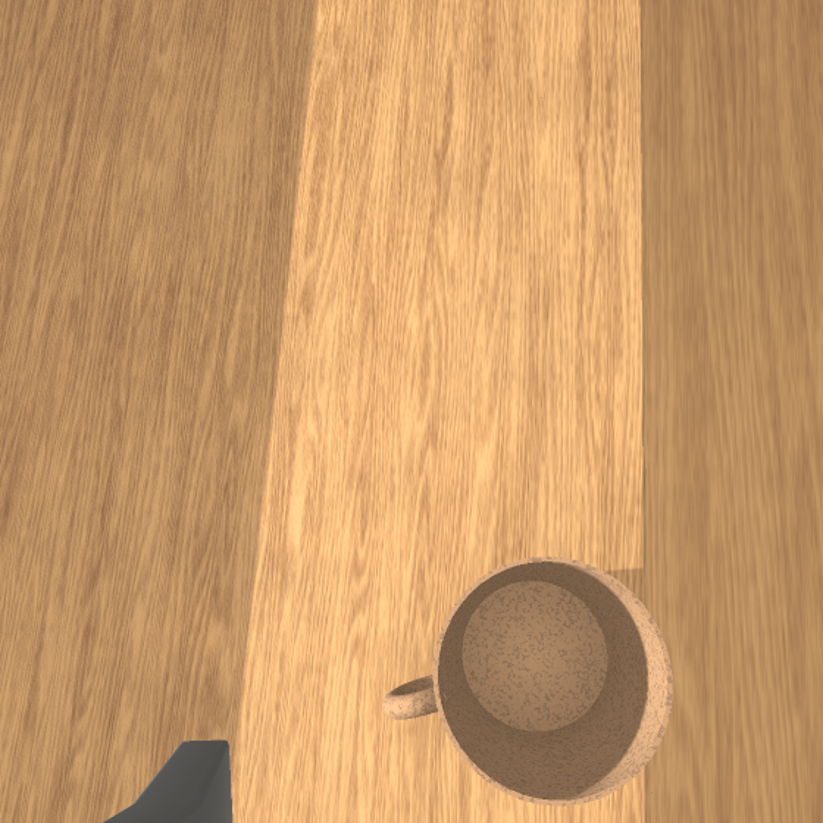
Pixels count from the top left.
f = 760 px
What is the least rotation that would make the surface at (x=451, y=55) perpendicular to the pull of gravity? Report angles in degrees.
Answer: 0°
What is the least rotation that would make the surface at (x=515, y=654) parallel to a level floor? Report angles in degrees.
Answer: 0°
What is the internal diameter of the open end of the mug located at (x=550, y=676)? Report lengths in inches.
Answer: 3.6 inches
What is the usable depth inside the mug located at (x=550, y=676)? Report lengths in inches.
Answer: 4.8 inches
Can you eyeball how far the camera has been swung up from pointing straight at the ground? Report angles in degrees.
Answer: 15°
